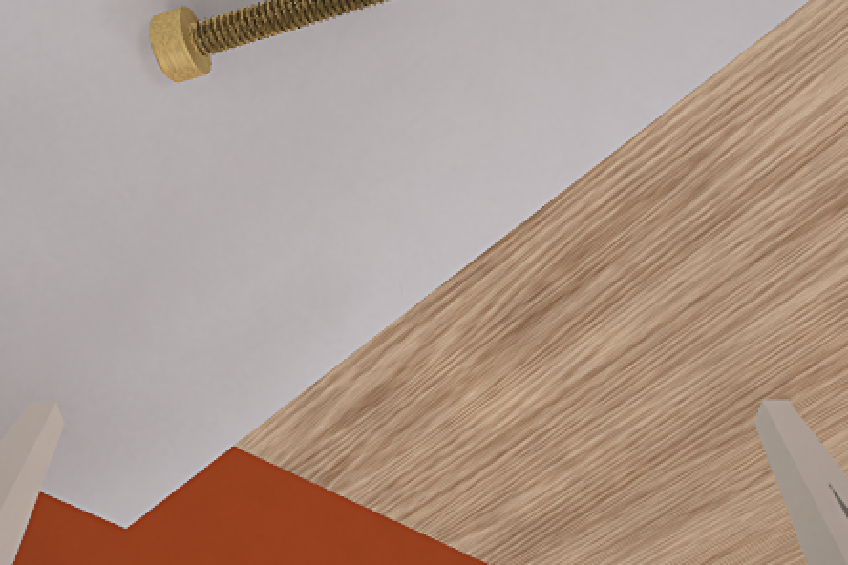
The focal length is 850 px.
the bolt seen at (197, 39) L/R of the jaws: Left
the bolt seen at (197, 39) approach depth from the jaw tips: 127 mm
end effector lateral offset to the spot at (751, 203): Right: 116 mm
the spot at (612, 504) forward distance from tips along the gripper's pointing direction: 153 mm
the spot at (10, 113) from gripper fingertips: 184 mm
